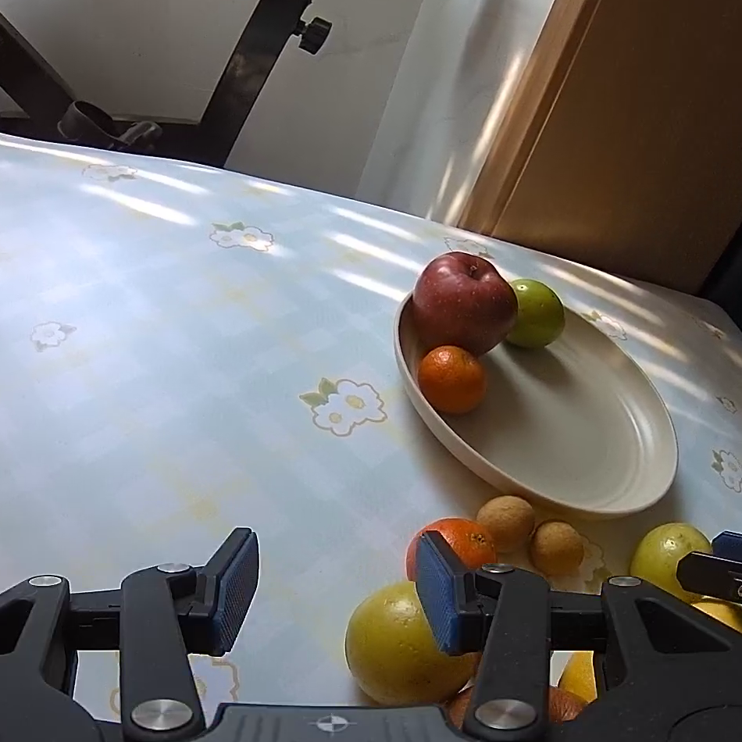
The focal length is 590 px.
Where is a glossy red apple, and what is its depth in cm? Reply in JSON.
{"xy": [463, 304], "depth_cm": 30.9}
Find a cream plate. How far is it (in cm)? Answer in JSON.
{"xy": [572, 427], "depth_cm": 34.2}
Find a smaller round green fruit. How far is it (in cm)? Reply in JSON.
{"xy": [541, 314], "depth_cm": 36.2}
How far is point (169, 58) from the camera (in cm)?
91.3
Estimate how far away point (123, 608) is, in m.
0.087
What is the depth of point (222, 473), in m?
0.256
